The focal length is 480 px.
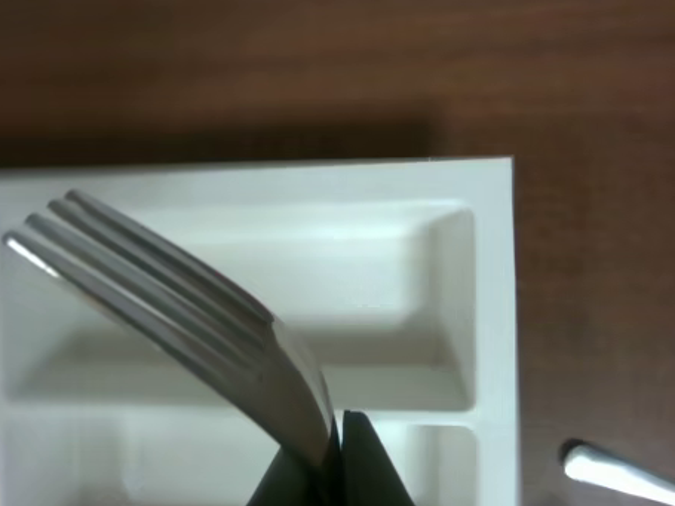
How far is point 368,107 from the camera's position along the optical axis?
0.896 feet

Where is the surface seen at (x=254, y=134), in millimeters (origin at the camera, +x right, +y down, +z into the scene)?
(-48, -69, 281)

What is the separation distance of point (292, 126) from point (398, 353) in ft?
0.464

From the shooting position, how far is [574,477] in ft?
0.836

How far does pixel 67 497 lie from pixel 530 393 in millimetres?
274

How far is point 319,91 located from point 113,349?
0.628ft

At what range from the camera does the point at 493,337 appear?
0.703ft

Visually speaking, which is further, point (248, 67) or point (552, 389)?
point (248, 67)

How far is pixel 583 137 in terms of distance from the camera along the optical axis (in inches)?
10.21

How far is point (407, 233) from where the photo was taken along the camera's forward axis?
0.868 ft

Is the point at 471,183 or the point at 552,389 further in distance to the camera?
the point at 552,389

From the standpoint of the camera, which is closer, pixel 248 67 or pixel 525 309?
pixel 525 309

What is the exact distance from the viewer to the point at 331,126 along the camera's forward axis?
10.83 inches

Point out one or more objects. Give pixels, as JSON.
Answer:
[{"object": "metal fork", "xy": [156, 296]}]

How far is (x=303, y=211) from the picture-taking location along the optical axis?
9.12 inches

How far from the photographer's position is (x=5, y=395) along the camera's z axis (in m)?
0.251

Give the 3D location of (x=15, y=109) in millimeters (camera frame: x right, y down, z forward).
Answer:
(-205, -92, 301)

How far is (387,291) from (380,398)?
60mm
